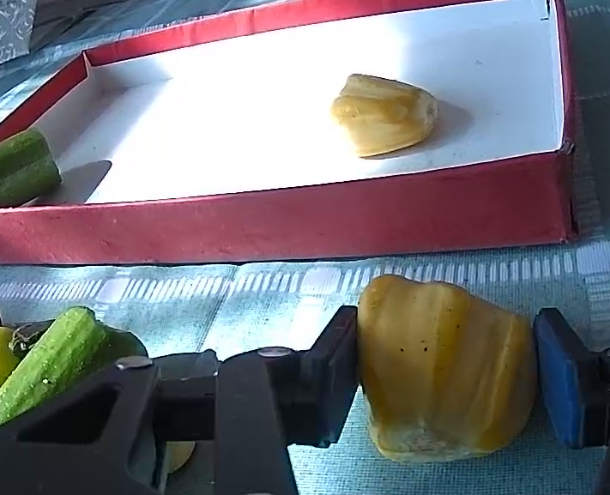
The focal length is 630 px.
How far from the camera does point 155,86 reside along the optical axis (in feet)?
1.30

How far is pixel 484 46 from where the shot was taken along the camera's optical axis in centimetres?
30.8

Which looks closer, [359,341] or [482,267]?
[359,341]

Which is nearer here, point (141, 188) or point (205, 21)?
point (141, 188)

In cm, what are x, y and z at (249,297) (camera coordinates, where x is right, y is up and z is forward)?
(-1.9, -1.7, 22.1)

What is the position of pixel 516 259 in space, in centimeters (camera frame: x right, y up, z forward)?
(6.6, -0.4, 19.5)

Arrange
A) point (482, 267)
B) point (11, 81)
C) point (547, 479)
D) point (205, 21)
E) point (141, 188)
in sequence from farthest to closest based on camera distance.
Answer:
1. point (11, 81)
2. point (205, 21)
3. point (141, 188)
4. point (482, 267)
5. point (547, 479)

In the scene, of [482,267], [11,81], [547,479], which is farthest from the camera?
[11,81]

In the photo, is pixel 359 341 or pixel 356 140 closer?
pixel 359 341

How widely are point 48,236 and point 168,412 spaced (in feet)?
0.60

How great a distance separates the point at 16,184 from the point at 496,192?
23.5 cm

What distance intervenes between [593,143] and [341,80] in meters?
0.14

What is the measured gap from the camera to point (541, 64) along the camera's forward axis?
0.908 feet

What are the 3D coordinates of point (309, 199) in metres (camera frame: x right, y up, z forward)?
(0.001, 0.015, 0.201)

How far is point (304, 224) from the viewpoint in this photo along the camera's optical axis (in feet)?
0.69

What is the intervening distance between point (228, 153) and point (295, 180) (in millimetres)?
49

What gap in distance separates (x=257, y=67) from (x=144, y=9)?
0.32m

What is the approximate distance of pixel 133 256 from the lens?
25.0cm

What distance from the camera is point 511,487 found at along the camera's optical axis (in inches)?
5.08

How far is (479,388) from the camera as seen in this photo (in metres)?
0.12

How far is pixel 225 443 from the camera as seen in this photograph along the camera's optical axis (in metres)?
0.08

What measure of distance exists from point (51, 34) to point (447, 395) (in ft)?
2.04

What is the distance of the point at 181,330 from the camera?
21.8 centimetres
